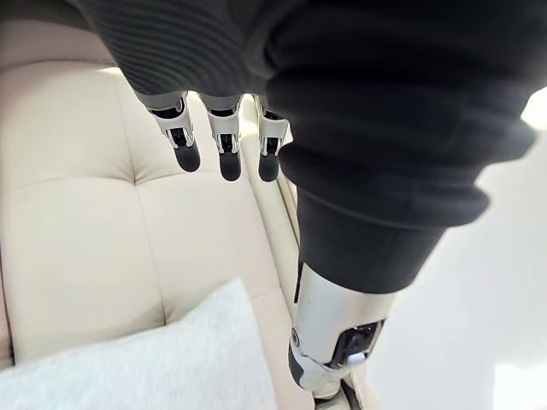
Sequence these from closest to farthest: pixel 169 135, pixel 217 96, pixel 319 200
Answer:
pixel 319 200, pixel 217 96, pixel 169 135

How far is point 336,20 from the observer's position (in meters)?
0.05

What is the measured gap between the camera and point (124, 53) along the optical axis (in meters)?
0.07

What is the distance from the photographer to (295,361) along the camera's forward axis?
0.299 ft

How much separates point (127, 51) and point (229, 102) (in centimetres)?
3.6

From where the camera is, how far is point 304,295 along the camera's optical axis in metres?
0.08

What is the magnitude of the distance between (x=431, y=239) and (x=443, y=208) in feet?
0.04

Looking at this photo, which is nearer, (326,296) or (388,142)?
(388,142)

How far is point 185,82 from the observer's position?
81mm

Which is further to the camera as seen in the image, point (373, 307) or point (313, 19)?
point (373, 307)

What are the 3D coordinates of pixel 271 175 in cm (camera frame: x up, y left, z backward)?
(2.6, 0.7, -17.7)

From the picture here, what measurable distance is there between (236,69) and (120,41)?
0.094ft

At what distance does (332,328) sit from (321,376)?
21 millimetres

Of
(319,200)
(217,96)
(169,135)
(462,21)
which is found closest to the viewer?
(462,21)

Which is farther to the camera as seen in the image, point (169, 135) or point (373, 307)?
point (169, 135)

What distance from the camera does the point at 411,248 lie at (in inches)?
2.45

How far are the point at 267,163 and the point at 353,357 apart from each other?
121 mm

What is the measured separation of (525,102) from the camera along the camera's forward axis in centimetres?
4.9

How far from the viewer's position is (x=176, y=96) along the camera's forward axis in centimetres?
9.9

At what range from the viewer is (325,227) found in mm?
63

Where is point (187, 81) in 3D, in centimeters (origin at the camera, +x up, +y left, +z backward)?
(4.1, 2.9, -8.1)

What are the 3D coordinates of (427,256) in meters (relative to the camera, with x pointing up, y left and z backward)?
(-0.011, -0.038, -0.068)
